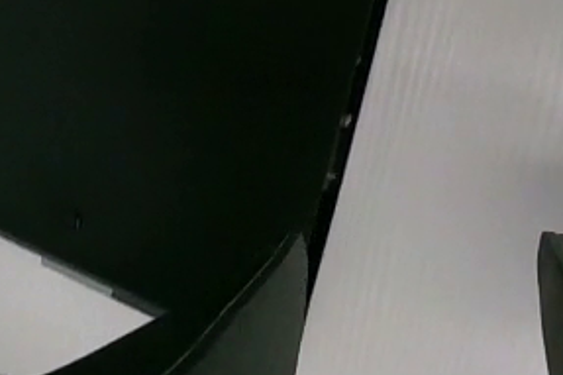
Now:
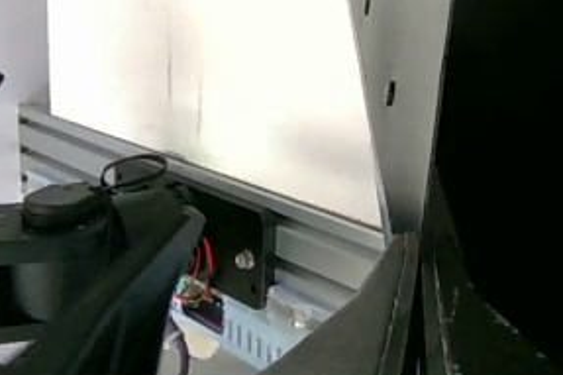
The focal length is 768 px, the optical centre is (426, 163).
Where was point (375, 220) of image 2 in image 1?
[0, 373]
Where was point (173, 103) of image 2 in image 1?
out of view
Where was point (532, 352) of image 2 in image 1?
on the gripper
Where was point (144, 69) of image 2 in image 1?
out of view
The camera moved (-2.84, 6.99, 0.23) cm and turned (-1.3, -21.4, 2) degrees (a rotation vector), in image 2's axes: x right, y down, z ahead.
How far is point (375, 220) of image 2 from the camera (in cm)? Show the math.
Same point in image 1: (0, 373)
Lens distortion: small
Corrected for the turn = (0, 373) rotated by (1.3, 21.4, -2) degrees = (331, 339)
Disparity in y = 339 - 220 = 119 px
Pixels from centre = 339 - 163 = 176 px
Depth = (focal length * move down - pixels from centre * move ahead) / disparity = (768 * 6.99 - 176 * 0.23) / 119 = (5368.32 - 40.48) / 119 = 5327.84 / 119 = 44.8 cm
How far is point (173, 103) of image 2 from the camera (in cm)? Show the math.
Same point in image 1: out of view, so can't triangulate
Depth by eye ~ 57.0 cm
